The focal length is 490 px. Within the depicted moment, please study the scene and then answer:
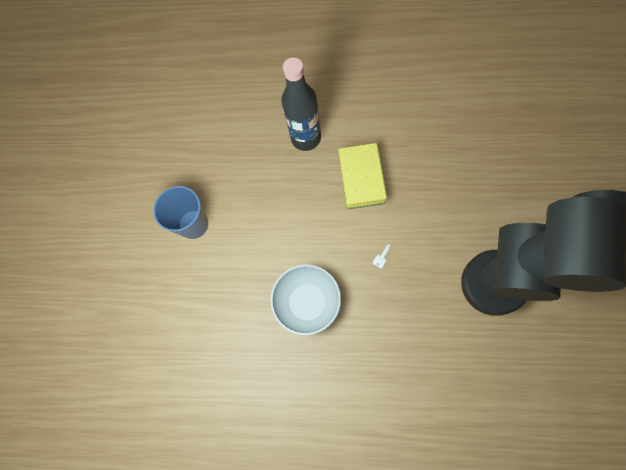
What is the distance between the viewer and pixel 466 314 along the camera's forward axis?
84.1cm

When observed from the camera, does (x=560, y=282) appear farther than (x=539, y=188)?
No

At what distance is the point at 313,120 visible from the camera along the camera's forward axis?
33.56 inches

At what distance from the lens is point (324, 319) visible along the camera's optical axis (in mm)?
842

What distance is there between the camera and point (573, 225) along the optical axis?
546 mm

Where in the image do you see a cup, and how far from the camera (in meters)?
(181,212), 0.914 meters

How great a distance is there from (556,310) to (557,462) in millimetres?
241

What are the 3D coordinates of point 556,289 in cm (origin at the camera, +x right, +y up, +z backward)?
(32.0, -7.1, -63.9)

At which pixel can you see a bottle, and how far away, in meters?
(300, 107), 0.801 meters

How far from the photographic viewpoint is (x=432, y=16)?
1.009m

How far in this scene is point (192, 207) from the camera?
0.910 m

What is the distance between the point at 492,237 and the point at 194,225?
530 millimetres

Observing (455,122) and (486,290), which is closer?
(486,290)

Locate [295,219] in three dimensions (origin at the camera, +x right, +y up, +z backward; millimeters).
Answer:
(-32, 28, -911)

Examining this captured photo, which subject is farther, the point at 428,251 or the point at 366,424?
the point at 428,251

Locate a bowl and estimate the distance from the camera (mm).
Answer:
[305, 300], 864 mm

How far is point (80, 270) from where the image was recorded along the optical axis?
3.000 ft

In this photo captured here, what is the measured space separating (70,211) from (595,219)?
2.910 ft

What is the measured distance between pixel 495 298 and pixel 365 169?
317 millimetres

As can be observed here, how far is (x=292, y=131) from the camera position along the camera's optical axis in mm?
883

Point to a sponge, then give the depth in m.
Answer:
(362, 175), 0.891 m
